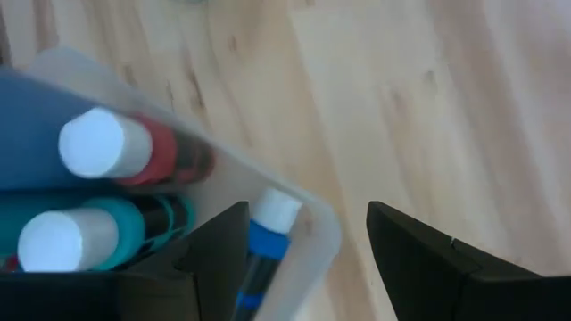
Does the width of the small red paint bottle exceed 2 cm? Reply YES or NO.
YES
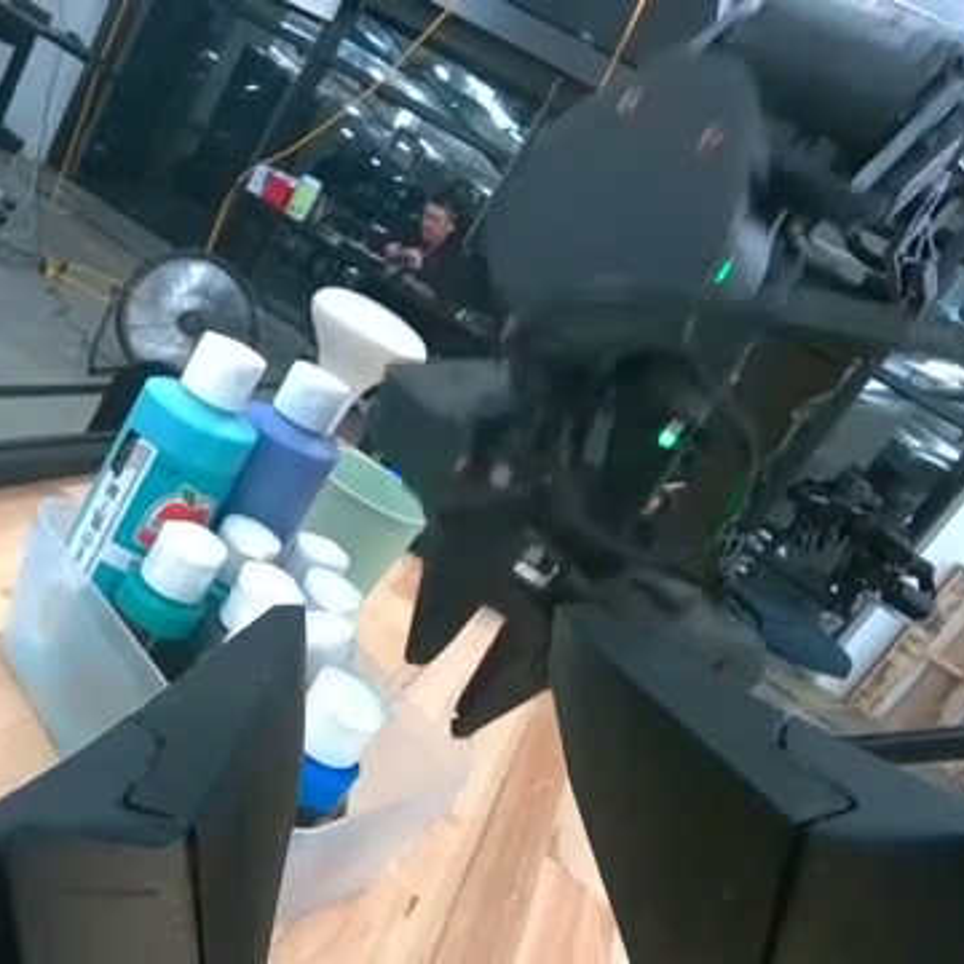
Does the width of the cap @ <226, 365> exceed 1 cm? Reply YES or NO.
YES
